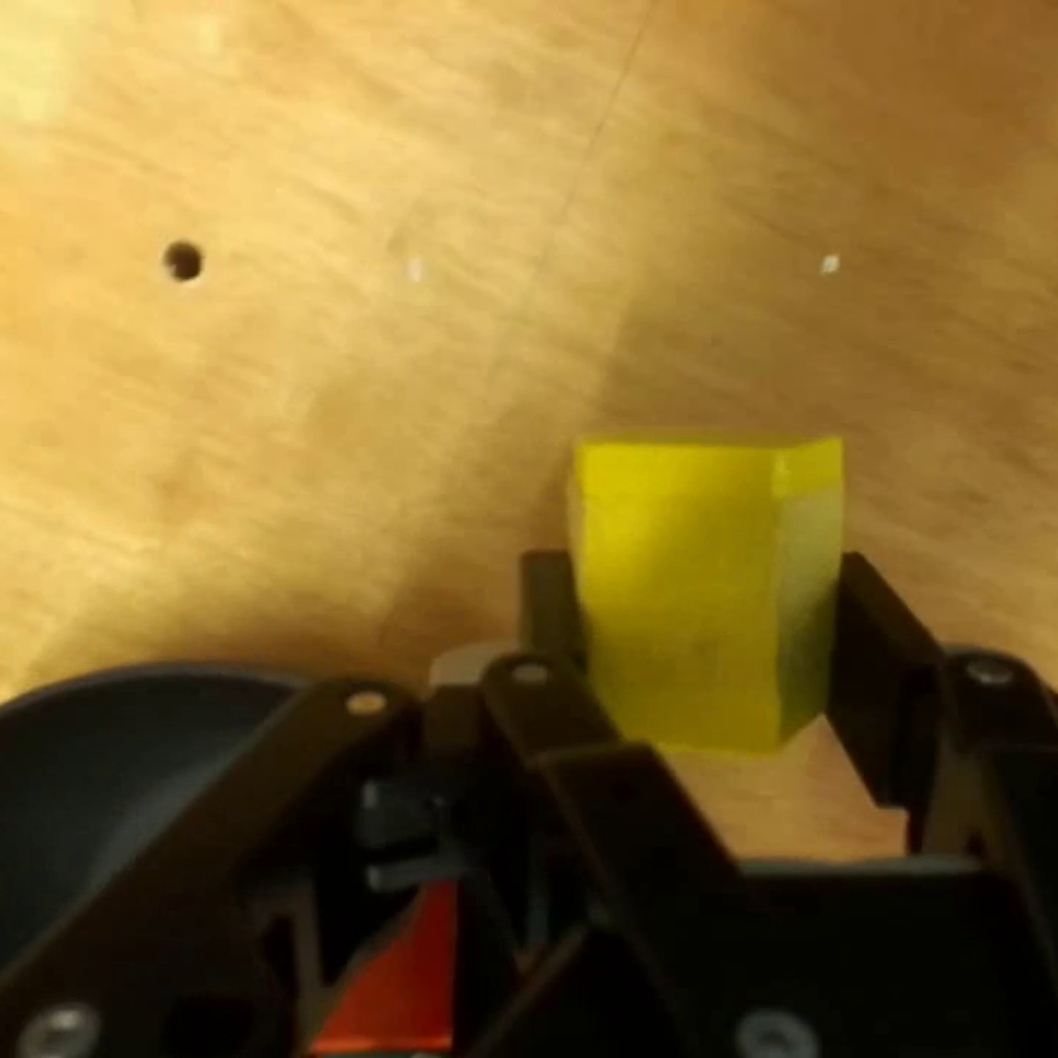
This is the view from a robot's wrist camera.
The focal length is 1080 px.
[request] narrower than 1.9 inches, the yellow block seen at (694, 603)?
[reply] Yes
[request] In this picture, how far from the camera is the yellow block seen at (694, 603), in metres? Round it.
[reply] 0.15 metres
